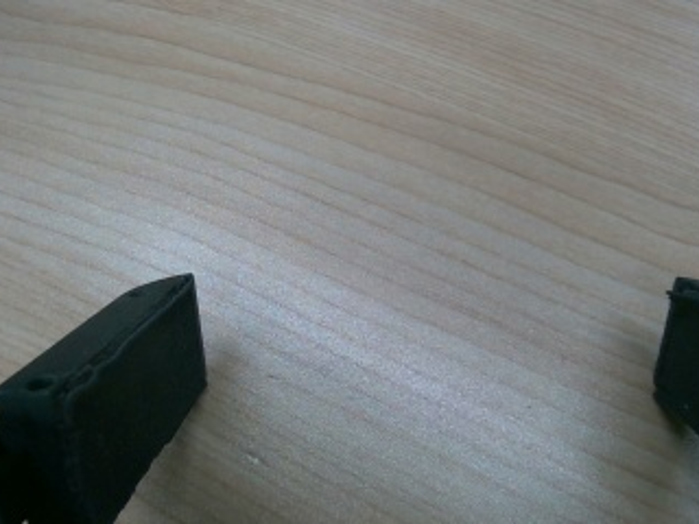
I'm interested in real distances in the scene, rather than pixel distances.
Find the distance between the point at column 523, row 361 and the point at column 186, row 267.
approx. 7.9 cm
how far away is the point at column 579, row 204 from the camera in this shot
approx. 11.4 cm
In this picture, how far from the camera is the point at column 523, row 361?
approx. 9.9 cm
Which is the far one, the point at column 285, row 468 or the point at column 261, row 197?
the point at column 261, row 197
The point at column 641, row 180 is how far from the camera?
approx. 11.6 cm
